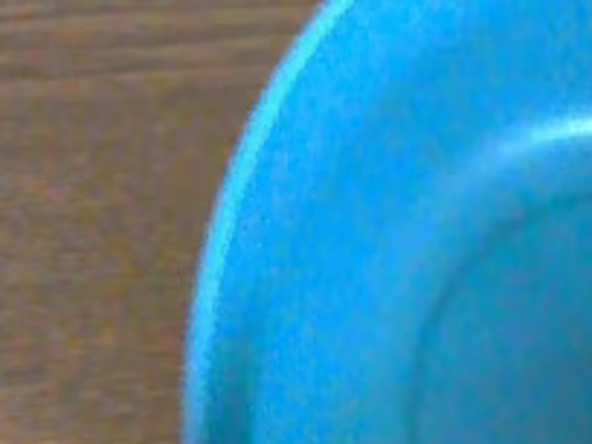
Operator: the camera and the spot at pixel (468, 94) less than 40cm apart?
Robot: Yes.
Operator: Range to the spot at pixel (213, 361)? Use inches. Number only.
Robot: 5.1
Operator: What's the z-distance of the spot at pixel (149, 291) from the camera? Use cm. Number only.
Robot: 21.4
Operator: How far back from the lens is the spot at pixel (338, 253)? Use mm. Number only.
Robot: 171
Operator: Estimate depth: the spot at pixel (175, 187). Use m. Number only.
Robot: 0.222
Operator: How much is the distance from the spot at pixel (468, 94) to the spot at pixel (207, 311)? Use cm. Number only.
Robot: 7.4
